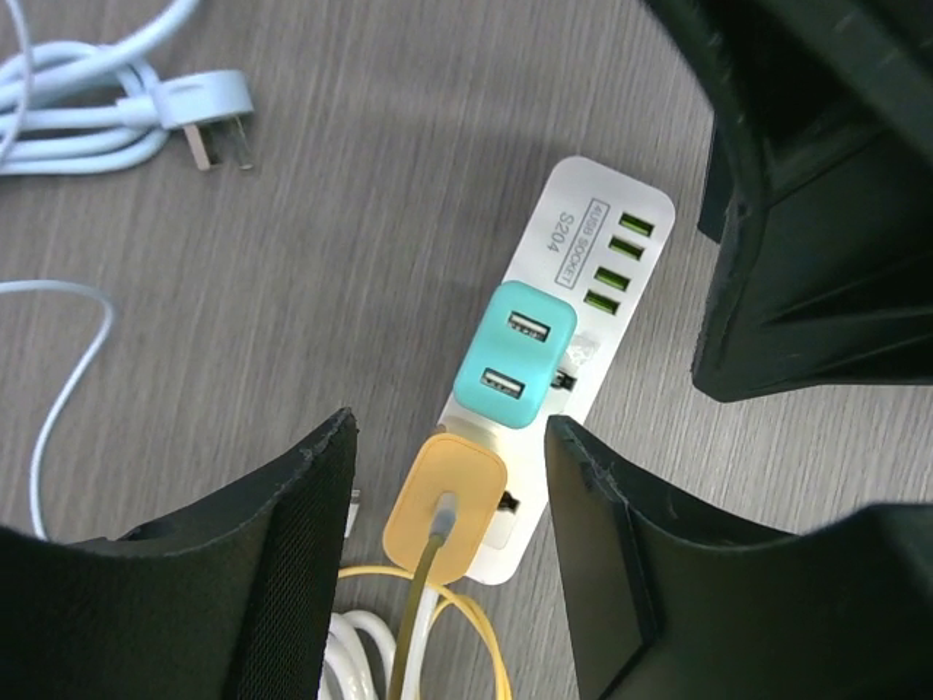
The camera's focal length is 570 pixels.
- Is this statement false or true: the teal plug at (510, 365) is not to the left of the loose plug at (197, 117)?
[A] true [B] false
- [A] true
- Which direction, left or right in the image, do you nudge the loose plug at (197, 117) to move it farther from the yellow plug at (443, 490)?
[A] right [B] left
- [B] left
- Reading the image line by line, starting at the top like a page of text, which of the yellow plug at (443, 490) or the teal plug at (510, 365) comes later?
[A] the yellow plug [B] the teal plug
- [A] the yellow plug
